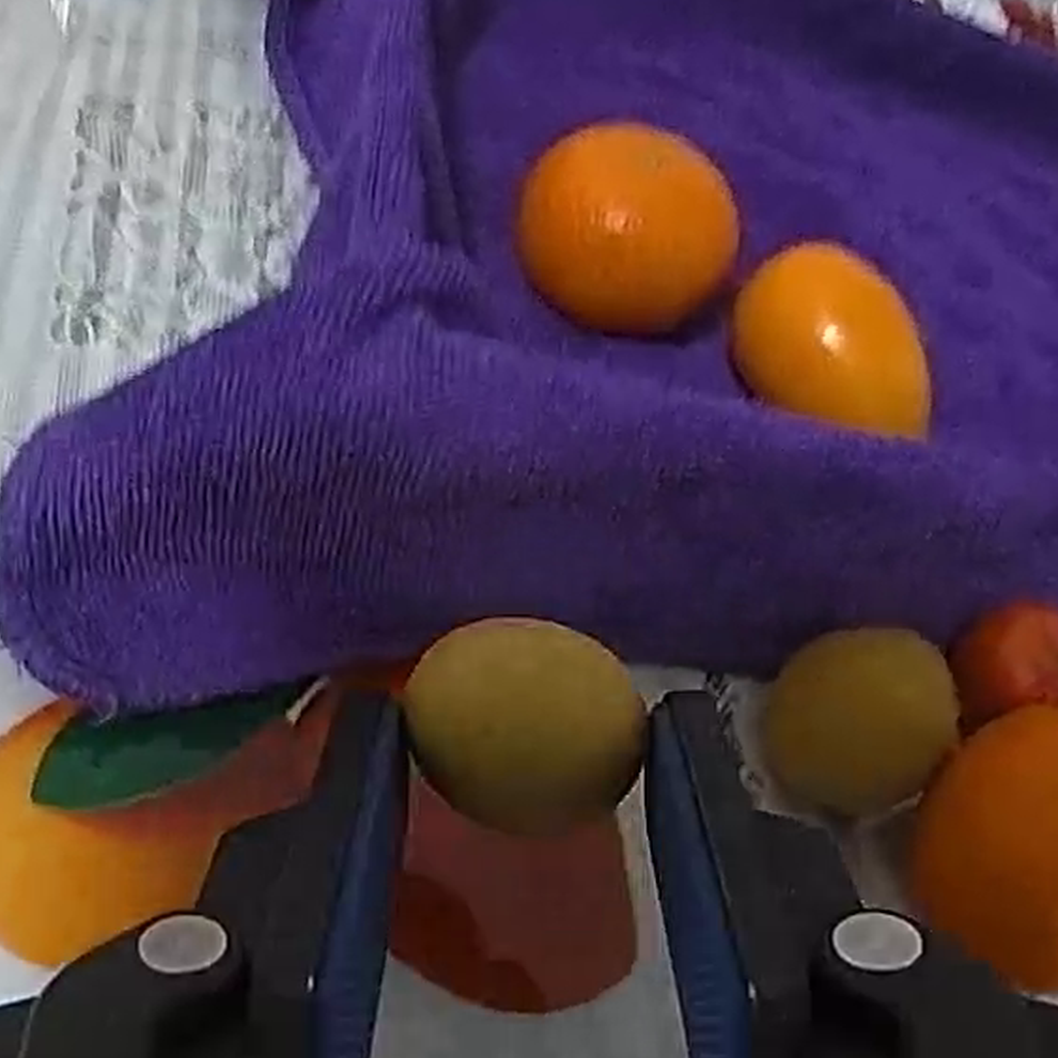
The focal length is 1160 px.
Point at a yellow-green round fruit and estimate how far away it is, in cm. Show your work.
Location: (525, 724)
Edges: (476, 623), (577, 825)
Size in pixels = √((577 - 476)² + (825 - 623)²) = 226 px
Physical size ≈ 2.4 cm
Distance = focal length · physical size / size in pixels = 1160 · 2.4 / 226 = 12.3 cm
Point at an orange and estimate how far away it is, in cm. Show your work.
Location: (630, 224)
Edges: (517, 223), (737, 235)
Size in pixels = √((737 - 517)² + (235 - 223)²) = 220 px
Physical size ≈ 3.9 cm
Distance = focal length · physical size / size in pixels = 1160 · 3.9 / 220 = 20.6 cm
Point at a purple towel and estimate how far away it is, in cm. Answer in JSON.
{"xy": [401, 453], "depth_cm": 13.8}
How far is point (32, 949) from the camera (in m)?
0.11
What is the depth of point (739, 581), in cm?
16.0
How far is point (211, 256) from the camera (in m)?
0.20
